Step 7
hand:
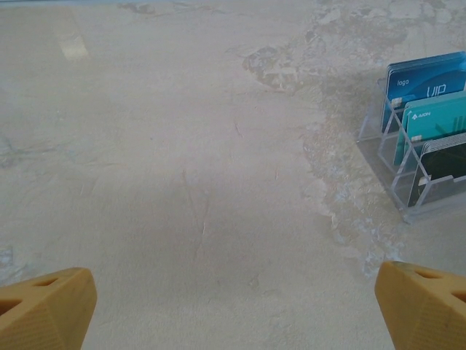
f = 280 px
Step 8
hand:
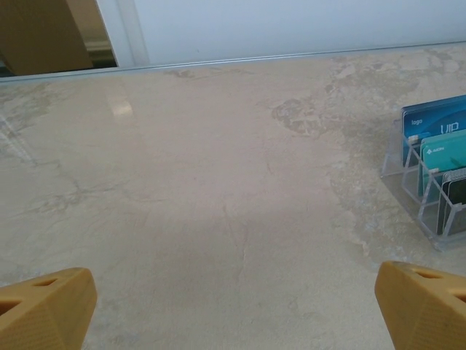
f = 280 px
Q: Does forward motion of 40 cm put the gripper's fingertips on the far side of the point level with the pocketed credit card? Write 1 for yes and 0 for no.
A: 1
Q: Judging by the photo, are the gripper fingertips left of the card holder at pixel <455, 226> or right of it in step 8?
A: left
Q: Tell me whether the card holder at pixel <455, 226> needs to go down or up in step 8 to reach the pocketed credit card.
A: up
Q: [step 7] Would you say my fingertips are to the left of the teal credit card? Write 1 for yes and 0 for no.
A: 1
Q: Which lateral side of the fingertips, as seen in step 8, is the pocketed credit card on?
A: right
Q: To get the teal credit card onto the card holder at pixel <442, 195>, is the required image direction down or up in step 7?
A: down
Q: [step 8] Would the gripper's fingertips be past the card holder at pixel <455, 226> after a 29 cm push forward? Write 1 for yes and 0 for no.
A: 1
